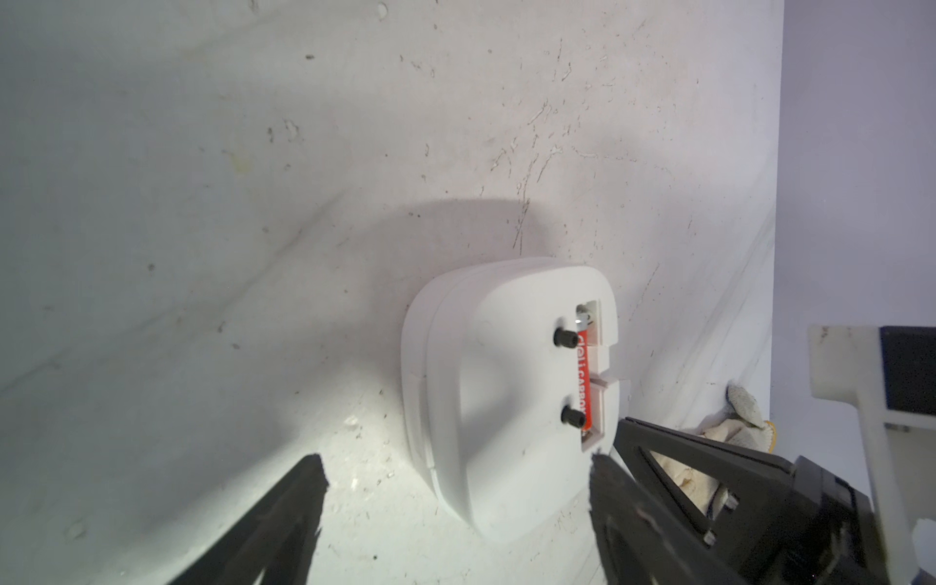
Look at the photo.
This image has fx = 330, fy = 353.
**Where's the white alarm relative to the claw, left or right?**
Right.

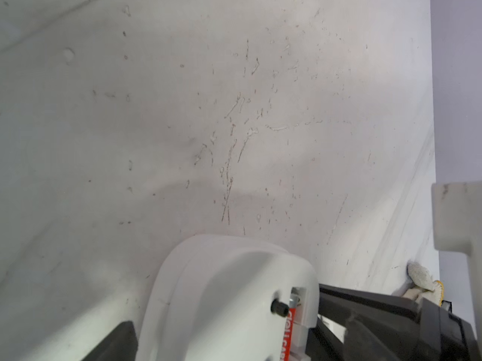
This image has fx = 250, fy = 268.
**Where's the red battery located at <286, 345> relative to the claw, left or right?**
Right.

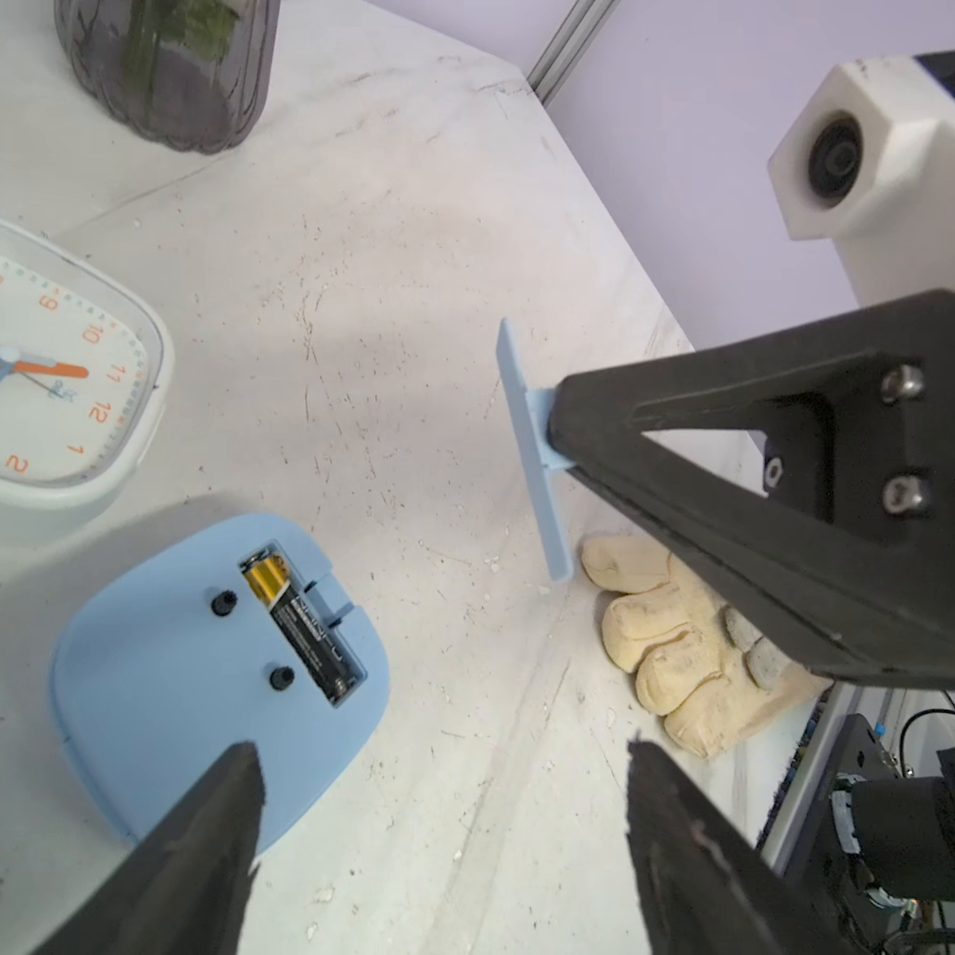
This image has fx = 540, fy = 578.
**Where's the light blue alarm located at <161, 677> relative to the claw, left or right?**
Left.

